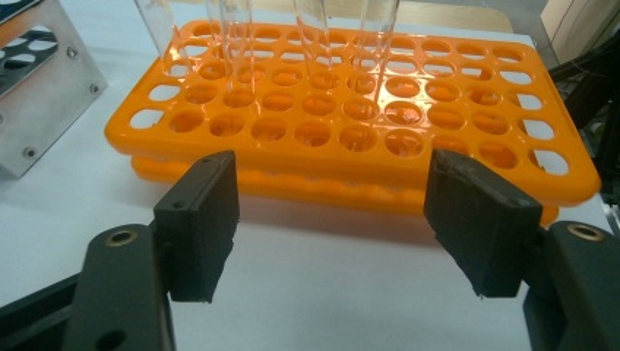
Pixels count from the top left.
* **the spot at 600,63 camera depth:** 103 cm.
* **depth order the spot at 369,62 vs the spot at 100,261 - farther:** The spot at 369,62.
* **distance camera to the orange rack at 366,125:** 16 cm.
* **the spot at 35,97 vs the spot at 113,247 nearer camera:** The spot at 113,247.
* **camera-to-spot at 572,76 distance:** 109 cm.
